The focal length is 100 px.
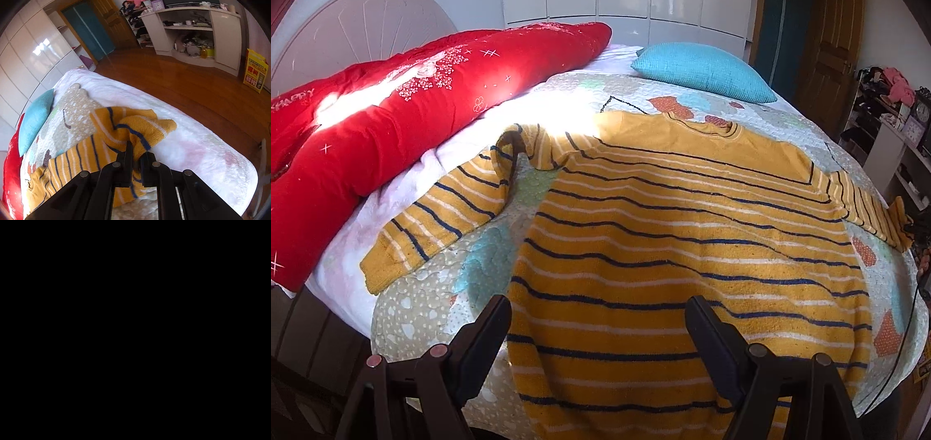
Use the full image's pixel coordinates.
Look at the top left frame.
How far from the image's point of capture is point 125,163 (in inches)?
3.09

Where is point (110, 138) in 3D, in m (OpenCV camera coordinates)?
(-0.032, 0.029, 0.137)

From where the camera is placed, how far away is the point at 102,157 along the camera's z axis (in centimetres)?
14.5

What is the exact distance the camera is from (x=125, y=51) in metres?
2.060

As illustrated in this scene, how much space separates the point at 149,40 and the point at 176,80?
1.276 metres

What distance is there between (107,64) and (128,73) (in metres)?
0.922

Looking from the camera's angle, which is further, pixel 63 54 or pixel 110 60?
pixel 110 60

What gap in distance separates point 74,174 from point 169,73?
115.5cm

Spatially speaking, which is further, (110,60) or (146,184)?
(110,60)

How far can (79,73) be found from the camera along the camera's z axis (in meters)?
0.630

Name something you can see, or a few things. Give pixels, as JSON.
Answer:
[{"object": "yellow box", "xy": [255, 71]}]

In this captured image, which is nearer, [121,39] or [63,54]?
[63,54]

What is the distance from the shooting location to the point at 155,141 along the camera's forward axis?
108mm

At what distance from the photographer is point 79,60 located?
1586 millimetres

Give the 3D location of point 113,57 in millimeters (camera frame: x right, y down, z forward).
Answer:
(-475, -1380, 2128)

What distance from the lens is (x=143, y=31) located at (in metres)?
1.391

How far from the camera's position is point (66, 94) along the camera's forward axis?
1.386 ft

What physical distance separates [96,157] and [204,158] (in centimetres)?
15.6
